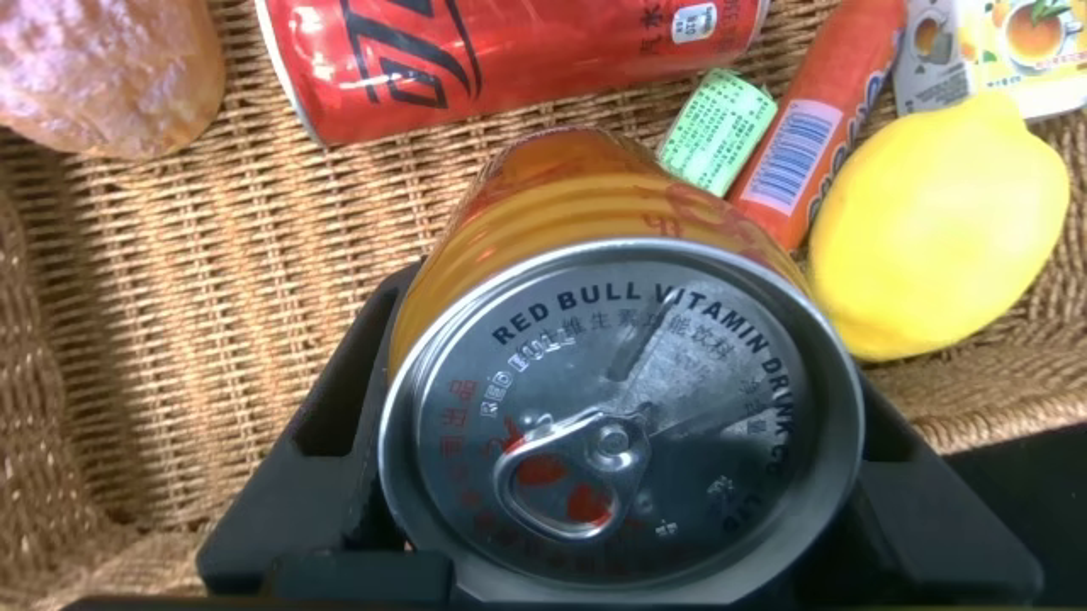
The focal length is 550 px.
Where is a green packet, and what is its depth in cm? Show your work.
Position in the image: (726, 116)
Opposite edges: (683, 110), (751, 153)
Apparent span = sqrt((751 - 683)^2 + (153 - 110)^2) = 80 px
Real span: about 2.8 cm
Distance from the camera = focal length * real span / apparent span = 550 * 2.8 / 80 = 19.2 cm
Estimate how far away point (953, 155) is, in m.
0.160
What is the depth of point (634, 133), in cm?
22.0
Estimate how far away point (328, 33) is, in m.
0.155
